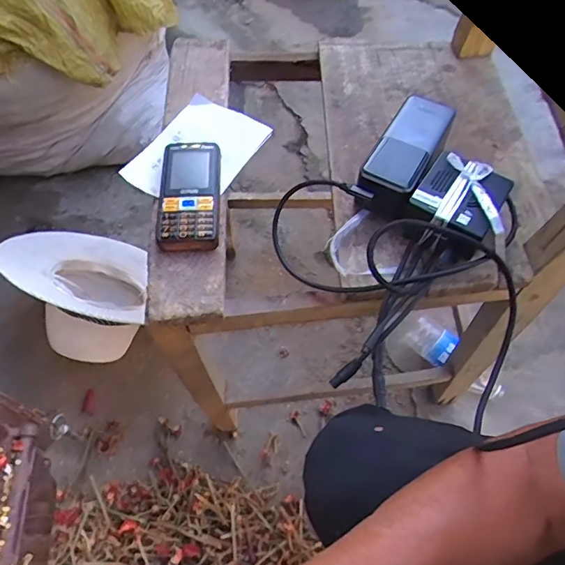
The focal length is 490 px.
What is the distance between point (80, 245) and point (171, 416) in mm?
350

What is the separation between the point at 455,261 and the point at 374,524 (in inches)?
9.79

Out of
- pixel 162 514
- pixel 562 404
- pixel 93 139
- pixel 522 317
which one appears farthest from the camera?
pixel 93 139

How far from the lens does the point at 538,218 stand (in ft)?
1.549

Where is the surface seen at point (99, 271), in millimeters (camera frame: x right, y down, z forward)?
(-331, -20, 889)

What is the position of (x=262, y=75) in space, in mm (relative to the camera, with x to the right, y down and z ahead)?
(-25, -255, 607)

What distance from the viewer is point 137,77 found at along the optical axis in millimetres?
1012

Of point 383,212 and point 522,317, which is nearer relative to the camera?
point 383,212

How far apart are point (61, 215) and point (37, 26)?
1.313 feet

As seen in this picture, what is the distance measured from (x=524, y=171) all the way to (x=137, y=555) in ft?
2.203

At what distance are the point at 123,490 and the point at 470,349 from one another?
55.4cm

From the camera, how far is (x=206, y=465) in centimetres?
77.9

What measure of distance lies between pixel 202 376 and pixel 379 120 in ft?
1.131

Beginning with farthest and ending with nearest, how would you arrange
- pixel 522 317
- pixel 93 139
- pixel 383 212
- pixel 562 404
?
pixel 93 139 > pixel 562 404 > pixel 522 317 > pixel 383 212

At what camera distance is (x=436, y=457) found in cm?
37.0

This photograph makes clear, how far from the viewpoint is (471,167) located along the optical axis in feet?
1.417

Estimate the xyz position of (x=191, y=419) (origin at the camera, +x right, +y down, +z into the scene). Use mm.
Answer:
(-151, 228, 818)

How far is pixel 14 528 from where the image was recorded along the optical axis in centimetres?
39.8

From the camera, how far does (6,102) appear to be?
83.7 cm

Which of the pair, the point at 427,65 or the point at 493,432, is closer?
the point at 427,65

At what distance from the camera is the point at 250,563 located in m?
0.670

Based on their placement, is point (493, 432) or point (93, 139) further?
point (93, 139)

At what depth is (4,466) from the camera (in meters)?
0.414
